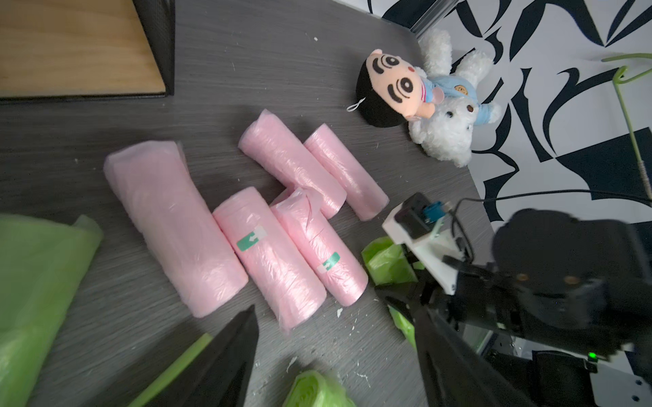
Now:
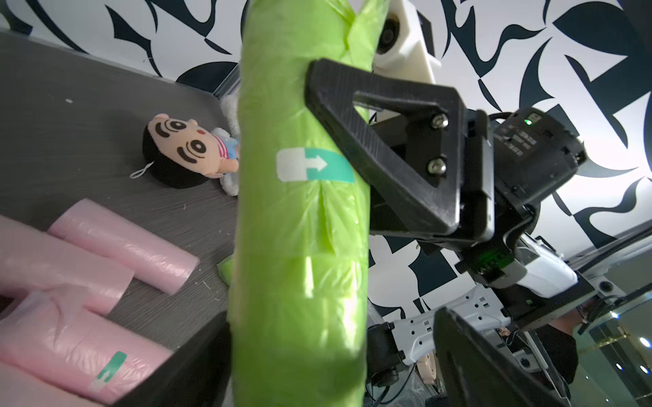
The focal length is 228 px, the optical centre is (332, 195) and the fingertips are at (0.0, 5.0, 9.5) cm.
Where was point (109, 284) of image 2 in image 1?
[332, 198]
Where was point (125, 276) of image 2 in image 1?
[342, 195]
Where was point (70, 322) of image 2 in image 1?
[314, 217]
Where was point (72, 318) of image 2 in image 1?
[315, 214]
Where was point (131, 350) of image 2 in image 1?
[342, 254]
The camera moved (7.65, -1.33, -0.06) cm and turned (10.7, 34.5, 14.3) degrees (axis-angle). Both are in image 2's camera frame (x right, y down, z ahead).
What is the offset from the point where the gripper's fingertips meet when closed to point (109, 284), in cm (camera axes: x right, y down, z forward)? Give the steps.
Same point in image 1: (332, 198)
Lens distortion: small
With the camera's turn undone = (332, 198) rotated by (-10.7, -34.5, -14.3) degrees = (182, 268)
Disparity in x = 182 - 109 = 73 px
Pixels from centre = 182 - 332 = -150 px
Depth = (focal length * move right - pixels from centre * move ahead) / disparity = (228 * 7.65 - (-150) * (-0.06)) / 73 = (1744.2 - 9) / 73 = 1735.2 / 73 = 23.8 cm
Right of the camera ≈ -23.3 cm
Down from the camera ≈ 8.7 cm
Offset = (right, down, depth) - fingertips = (-23.3, 8.7, 23.8) - (0.0, 5.0, 9.5) = (-23.3, 3.7, 14.3) cm
Would closing now pinch that exact spot? no
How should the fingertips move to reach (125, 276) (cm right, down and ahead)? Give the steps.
Same point in image 1: (342, 195)
Lens distortion: small
With the camera's turn undone = (342, 195) rotated by (-10.7, -34.5, -14.3) degrees = (195, 260)
Disparity in x = 195 - 125 = 70 px
Pixels from centre = 195 - 332 = -137 px
Depth = (focal length * move right - pixels from centre * move ahead) / disparity = (228 * 7.65 - (-137) * (-0.06)) / 70 = (1744.2 - 8.22) / 70 = 1735.98 / 70 = 24.8 cm
Right of the camera ≈ -22.5 cm
Down from the camera ≈ 8.3 cm
Offset = (right, down, depth) - fingertips = (-22.5, 8.3, 24.8) - (0.0, 5.0, 9.5) = (-22.5, 3.3, 15.3) cm
Would closing now pinch that exact spot? no
